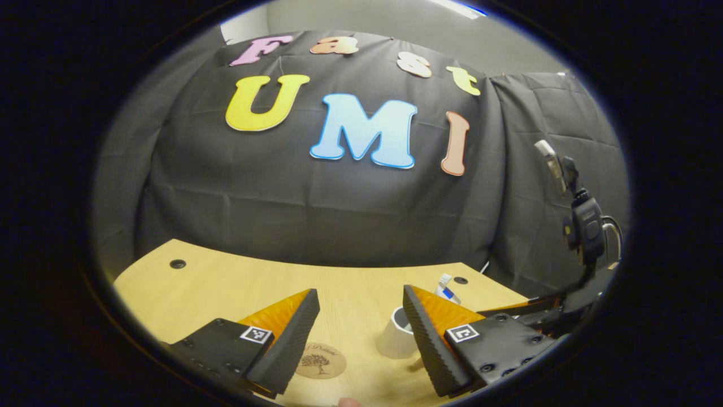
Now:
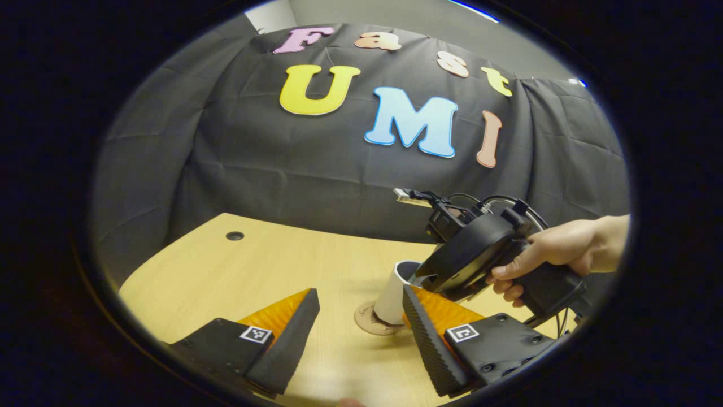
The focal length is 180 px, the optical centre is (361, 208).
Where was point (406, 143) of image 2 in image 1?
[357, 156]
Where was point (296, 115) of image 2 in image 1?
[240, 132]
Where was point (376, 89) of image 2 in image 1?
[325, 97]
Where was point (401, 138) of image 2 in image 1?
[351, 150]
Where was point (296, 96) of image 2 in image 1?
[241, 111]
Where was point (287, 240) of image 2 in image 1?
[227, 271]
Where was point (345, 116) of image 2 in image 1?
[290, 130]
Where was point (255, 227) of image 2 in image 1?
[198, 255]
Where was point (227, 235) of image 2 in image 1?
[171, 263]
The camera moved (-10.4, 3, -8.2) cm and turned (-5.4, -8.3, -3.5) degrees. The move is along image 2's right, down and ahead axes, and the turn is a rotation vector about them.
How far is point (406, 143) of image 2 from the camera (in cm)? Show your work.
Same point in image 1: (357, 156)
Lens distortion: too large to triangulate
Depth: about 73.6 cm
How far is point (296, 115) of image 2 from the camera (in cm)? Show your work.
Same point in image 1: (240, 132)
Lens distortion: too large to triangulate
Depth: about 65.1 cm
